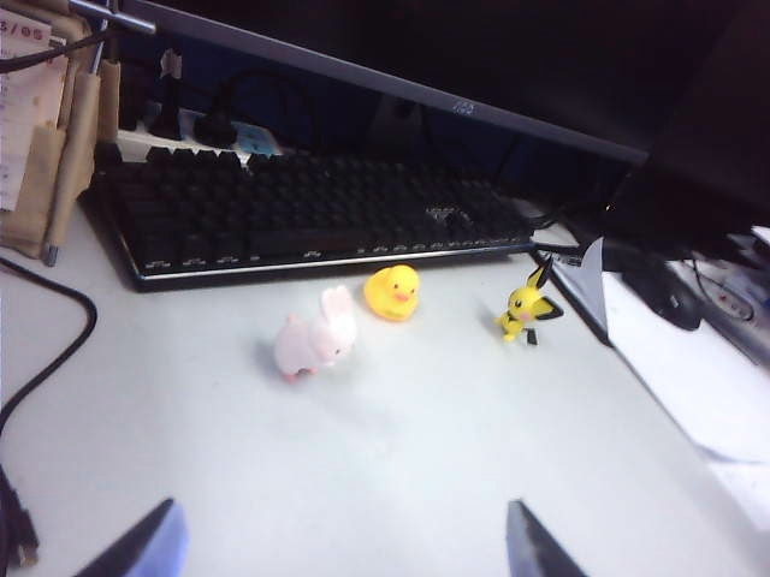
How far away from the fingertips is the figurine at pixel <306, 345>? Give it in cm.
23.5 cm

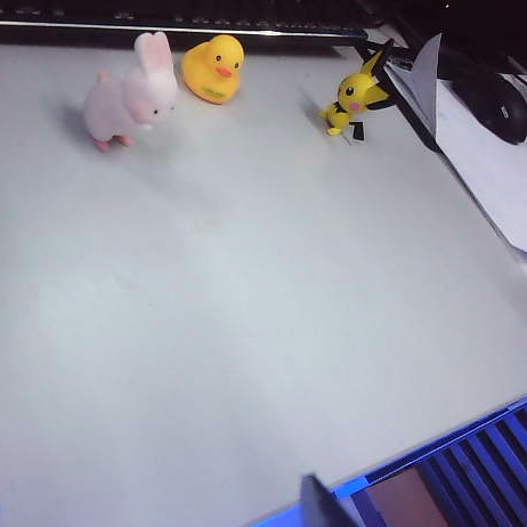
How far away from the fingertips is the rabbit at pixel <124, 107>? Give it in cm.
22.2 cm

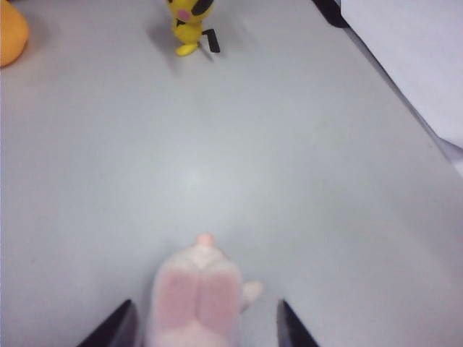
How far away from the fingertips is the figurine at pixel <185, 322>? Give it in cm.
1.6 cm

